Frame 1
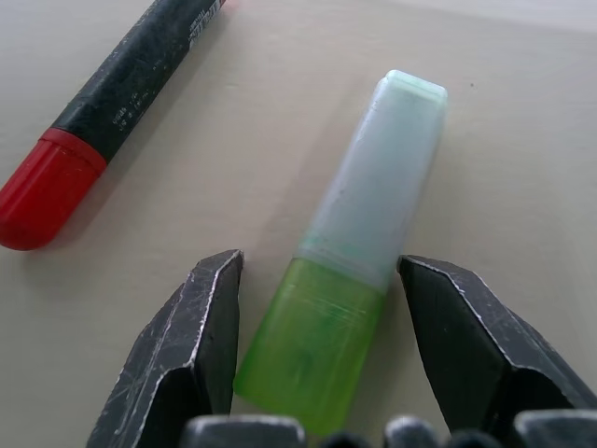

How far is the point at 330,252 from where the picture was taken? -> 3.5 inches
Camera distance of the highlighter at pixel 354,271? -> 3.6 inches
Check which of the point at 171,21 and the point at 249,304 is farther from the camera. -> The point at 171,21
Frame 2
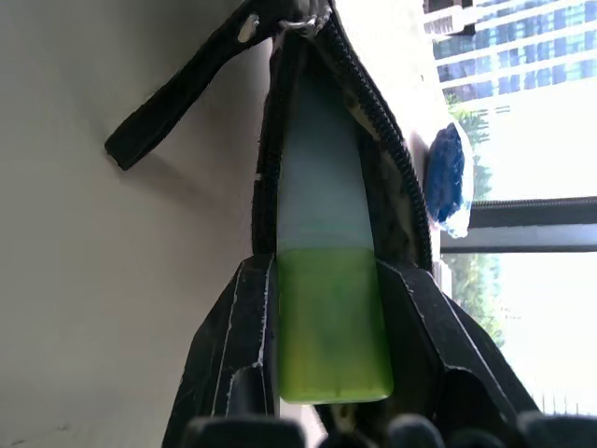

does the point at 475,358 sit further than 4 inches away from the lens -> No
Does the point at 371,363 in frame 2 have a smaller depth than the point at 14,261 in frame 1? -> Yes
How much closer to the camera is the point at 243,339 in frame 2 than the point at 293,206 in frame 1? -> 2.1 inches
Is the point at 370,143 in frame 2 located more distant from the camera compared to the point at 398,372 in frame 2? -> Yes
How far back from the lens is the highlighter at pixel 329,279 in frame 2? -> 3.6 inches
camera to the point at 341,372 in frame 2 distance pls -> 3.2 inches
